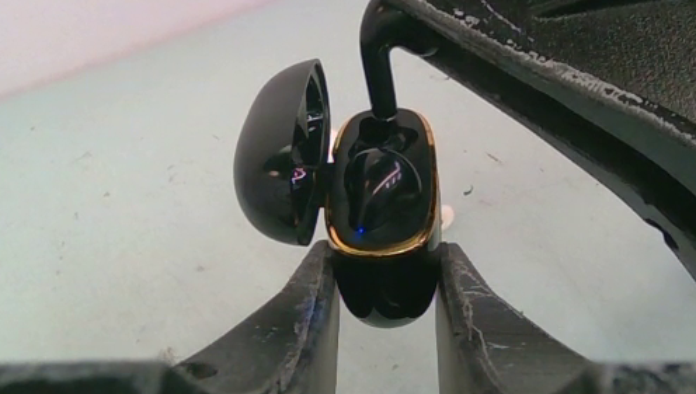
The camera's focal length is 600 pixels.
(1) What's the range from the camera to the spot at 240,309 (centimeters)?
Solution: 39.8 centimeters.
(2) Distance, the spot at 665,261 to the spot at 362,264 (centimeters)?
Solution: 33.2 centimeters.
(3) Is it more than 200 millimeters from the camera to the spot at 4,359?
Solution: Yes.
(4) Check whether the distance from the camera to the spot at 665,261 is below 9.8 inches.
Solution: No.
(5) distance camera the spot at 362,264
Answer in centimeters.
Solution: 11.6 centimeters.
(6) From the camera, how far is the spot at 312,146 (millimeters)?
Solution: 123 millimeters.
